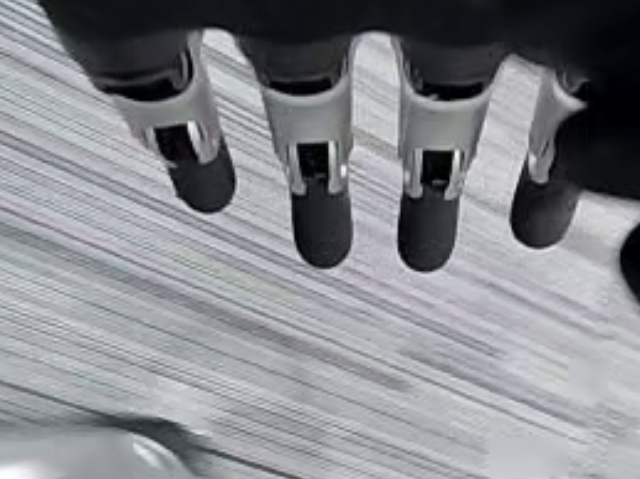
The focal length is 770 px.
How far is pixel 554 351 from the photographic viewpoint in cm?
67.7

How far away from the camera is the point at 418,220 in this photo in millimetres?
197

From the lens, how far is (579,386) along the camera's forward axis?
682mm

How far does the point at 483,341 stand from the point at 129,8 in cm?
59.0

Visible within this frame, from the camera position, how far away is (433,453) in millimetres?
615

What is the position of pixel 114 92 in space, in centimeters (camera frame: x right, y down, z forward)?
(-3.2, -2.3, 13.2)

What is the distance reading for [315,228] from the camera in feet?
0.64

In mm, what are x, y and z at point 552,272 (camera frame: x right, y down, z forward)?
(210, 29, 685)

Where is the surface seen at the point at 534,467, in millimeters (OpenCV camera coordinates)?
(192, 203, 655)

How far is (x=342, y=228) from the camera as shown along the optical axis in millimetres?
199

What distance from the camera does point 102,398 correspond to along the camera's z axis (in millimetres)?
495

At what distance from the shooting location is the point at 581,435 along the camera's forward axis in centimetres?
67.6

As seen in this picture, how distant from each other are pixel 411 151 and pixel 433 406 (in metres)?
0.48

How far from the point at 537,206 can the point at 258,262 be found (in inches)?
16.04

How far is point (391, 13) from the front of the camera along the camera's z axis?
0.280 ft
